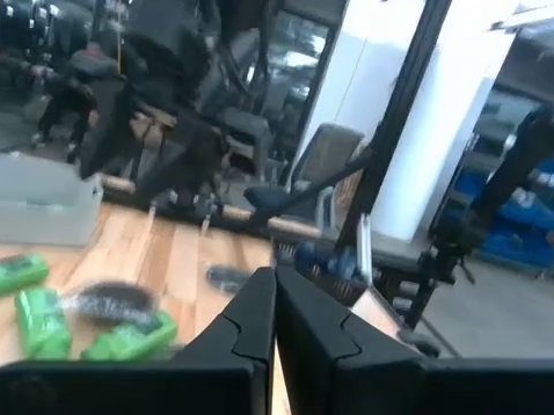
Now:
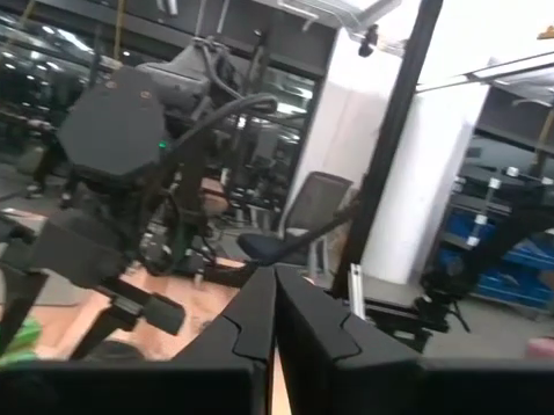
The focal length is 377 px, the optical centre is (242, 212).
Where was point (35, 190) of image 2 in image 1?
[40, 139]
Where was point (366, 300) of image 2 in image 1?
[374, 251]
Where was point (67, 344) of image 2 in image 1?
[75, 285]
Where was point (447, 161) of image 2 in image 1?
[464, 116]
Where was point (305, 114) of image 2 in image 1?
[317, 64]
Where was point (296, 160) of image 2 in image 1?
[306, 112]
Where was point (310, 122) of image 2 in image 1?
[322, 72]
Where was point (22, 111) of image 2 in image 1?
[25, 57]
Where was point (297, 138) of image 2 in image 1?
[308, 89]
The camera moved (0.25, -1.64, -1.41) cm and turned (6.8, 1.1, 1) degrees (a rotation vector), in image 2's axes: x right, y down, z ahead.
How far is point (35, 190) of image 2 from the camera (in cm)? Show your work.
In image 1: (40, 139)
Lens distortion: small
Without the rotation = (40, 139) rotated by (-6.8, -1.1, -1) degrees = (33, 188)
Disparity in x = 33 − 35 = -2 px, too small to triangulate
Estimated depth ≈ 370.1 cm
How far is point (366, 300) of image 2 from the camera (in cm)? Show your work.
In image 1: (374, 251)
Lens distortion: small
Without the rotation = (374, 251) rotated by (-6.8, -1.1, -1) degrees = (369, 294)
Disparity in y = 294 − 300 = -6 px, too small to triangulate
Estimated depth ≈ 87.1 cm
